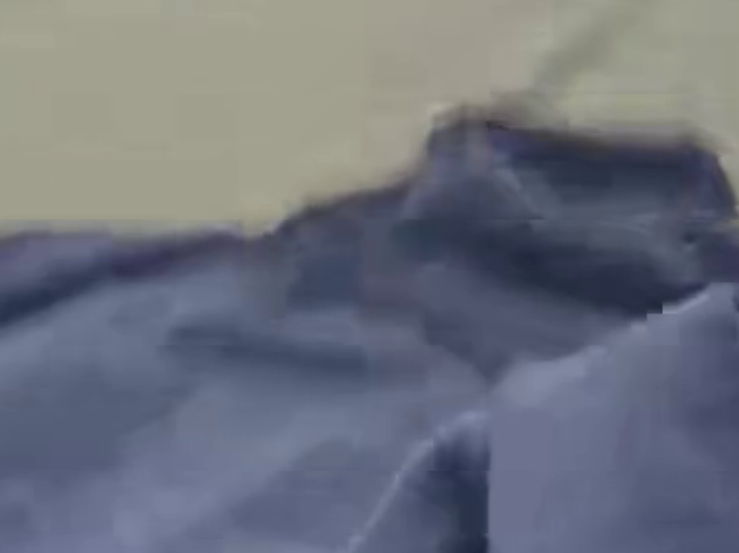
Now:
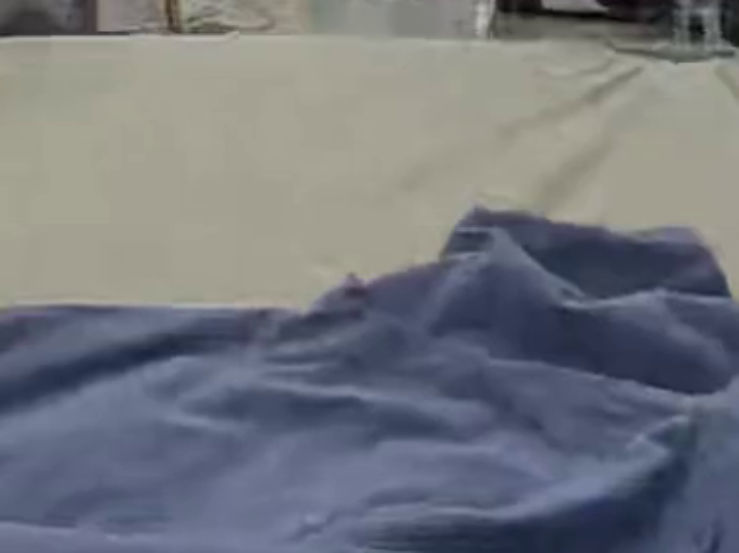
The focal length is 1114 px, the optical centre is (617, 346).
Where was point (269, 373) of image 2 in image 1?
[228, 304]
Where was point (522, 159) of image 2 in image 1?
[530, 41]
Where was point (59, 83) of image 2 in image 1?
out of view
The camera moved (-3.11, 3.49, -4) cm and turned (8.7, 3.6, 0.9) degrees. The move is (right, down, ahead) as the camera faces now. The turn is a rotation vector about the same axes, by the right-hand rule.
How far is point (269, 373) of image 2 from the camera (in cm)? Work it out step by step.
Same point in image 1: (228, 304)
Lens distortion: too large to triangulate
Estimated depth: about 40.9 cm
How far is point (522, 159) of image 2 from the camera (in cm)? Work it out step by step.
Same point in image 1: (530, 41)
Lens distortion: too large to triangulate
Estimated depth: about 69.5 cm
